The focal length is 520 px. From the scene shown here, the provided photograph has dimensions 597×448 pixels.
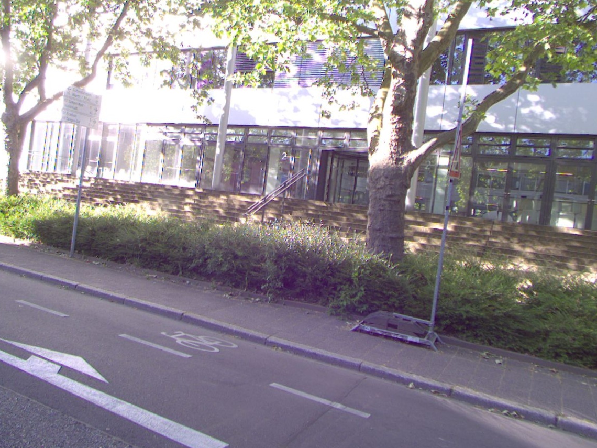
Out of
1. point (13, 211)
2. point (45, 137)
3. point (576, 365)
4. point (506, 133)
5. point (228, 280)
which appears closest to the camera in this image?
point (576, 365)

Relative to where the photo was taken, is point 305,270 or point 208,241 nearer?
point 305,270

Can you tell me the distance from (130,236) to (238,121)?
14.7 m

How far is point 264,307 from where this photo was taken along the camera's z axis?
336 inches

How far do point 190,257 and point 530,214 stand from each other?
14.2 metres

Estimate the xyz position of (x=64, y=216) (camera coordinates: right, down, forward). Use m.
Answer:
(-5.62, -0.16, 11.81)

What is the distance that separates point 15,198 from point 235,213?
280 inches

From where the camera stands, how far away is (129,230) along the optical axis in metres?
11.4

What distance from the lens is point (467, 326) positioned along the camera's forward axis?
8.23 metres

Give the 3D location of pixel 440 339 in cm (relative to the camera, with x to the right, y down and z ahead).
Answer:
(199, 159, 778)

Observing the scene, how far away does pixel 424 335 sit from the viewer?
24.5ft

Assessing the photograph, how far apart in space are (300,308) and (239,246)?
6.08 feet

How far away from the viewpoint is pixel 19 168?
43.0 ft

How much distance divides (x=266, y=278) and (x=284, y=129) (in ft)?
50.6

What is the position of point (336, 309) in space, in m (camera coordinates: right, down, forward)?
(0.59, 1.32, 8.50)

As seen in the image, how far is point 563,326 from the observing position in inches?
302

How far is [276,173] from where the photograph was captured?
2448 centimetres

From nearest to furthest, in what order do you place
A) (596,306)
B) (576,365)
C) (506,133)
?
(576,365), (596,306), (506,133)

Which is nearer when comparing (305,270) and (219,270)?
(305,270)

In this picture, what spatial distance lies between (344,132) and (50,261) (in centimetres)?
1937

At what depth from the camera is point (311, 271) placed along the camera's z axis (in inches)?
343

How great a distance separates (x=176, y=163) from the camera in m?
29.0
